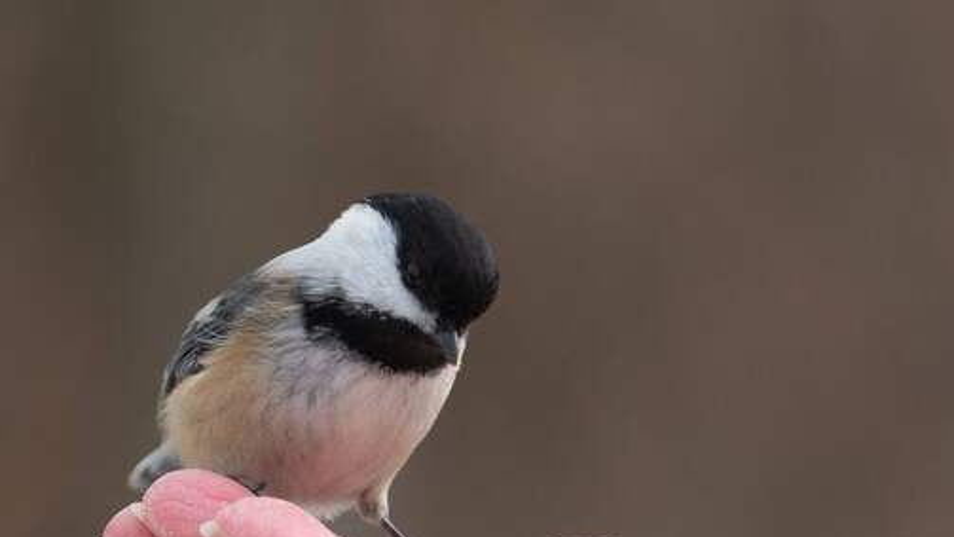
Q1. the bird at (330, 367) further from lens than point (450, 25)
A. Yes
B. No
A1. B

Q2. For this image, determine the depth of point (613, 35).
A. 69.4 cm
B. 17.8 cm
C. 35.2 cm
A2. A

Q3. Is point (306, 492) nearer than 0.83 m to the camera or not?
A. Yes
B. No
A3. A

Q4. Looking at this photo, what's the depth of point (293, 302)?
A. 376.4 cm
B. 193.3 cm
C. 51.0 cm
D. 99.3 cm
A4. C

